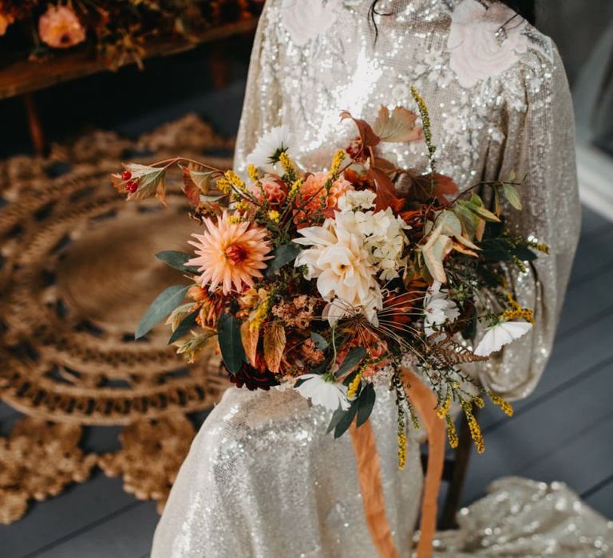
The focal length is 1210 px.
How far should the jaws open to grab the white flower cluster seen at (x=353, y=255)? Round it. Write numbers in words. twelve centimetres
What distance is the sequin sleeve seen at (x=539, y=219) from the camera at? Round it. Write numbers in words. one hundred sixty-four centimetres
The white dahlia seen at (x=340, y=269) — real length? Round it. Write numbers in words. twelve centimetres
How far off is the white dahlia seen at (x=340, y=269) from whoever took this picture? Round it. Write numbers in words. one hundred thirty-six centimetres
